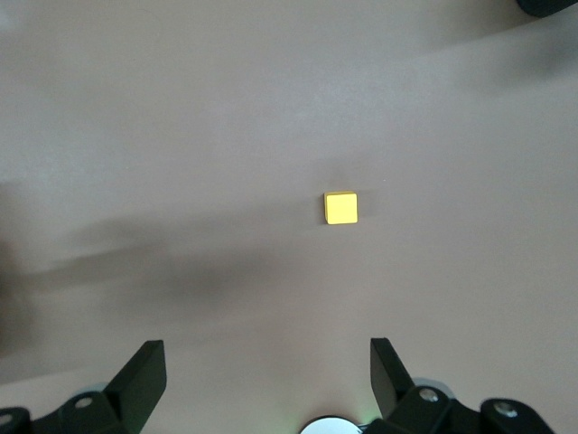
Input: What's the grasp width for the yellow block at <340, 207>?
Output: 0.056 meters.
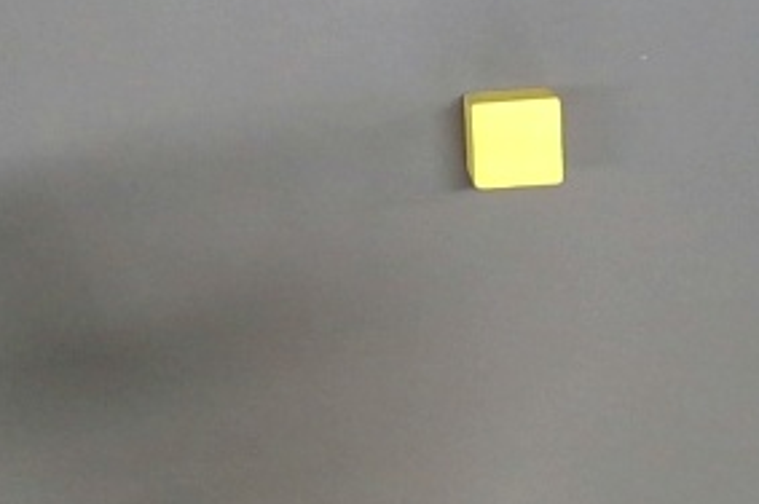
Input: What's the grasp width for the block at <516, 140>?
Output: 0.057 meters.
